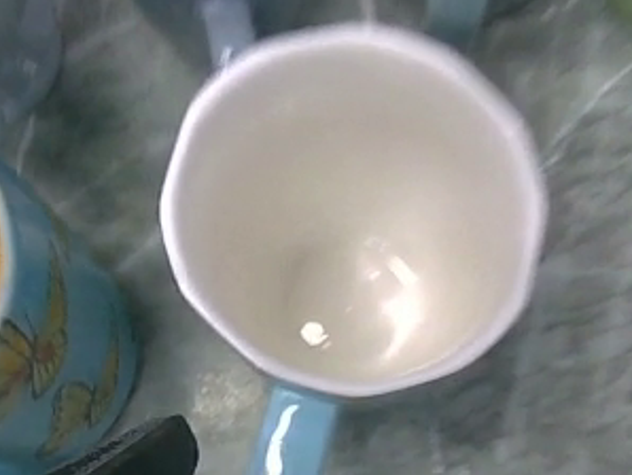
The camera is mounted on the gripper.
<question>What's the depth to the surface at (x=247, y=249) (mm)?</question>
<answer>206mm</answer>
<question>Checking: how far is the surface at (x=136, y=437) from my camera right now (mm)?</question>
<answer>137mm</answer>
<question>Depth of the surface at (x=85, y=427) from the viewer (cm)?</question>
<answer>24.7cm</answer>
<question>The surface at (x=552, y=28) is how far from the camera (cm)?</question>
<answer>32.1cm</answer>
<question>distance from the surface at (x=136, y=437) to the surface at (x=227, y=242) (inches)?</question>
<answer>2.6in</answer>
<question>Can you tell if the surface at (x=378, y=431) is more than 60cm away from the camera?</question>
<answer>no</answer>
